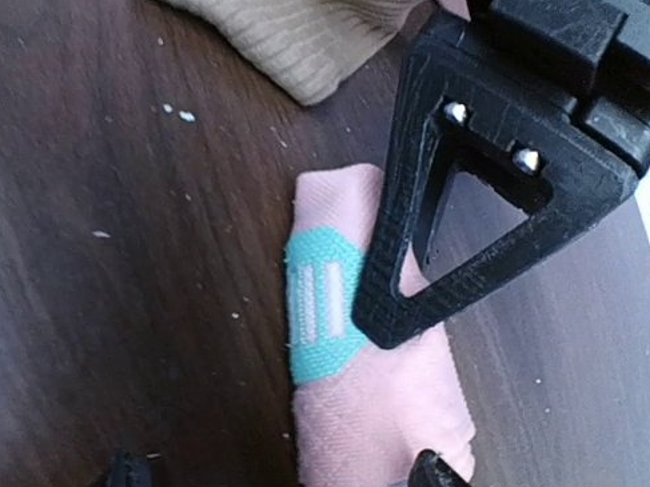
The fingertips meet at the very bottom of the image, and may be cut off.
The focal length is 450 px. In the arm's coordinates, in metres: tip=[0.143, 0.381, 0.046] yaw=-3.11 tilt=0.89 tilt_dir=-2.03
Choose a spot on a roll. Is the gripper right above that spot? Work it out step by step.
Roll: pixel (378, 418)
Where the gripper would land: (215, 456)
Offset right in the image ≈ 0.029 m
Offset up in the image ≈ 0.012 m
Image right, in the arm's axes = (cos(yaw), sin(yaw)) = (cos(-3.11), sin(-3.11)) = (-1.000, -0.032)
Image up, in the arm's axes = (-sin(yaw), cos(yaw)) = (0.032, -1.000)
Move = offset right × image right + offset up × image up = 0.029 × (-1.000, -0.032) + 0.012 × (0.032, -1.000) = (-0.029, -0.013) m
Target = tip + move = (0.143, 0.381) + (-0.029, -0.013) = (0.114, 0.368) m
Length of the move = √((-0.029)² + (-0.013)²) = 0.032 m
Lined up (within 0.02 m)? 0.032 ≥ 0.02, so no
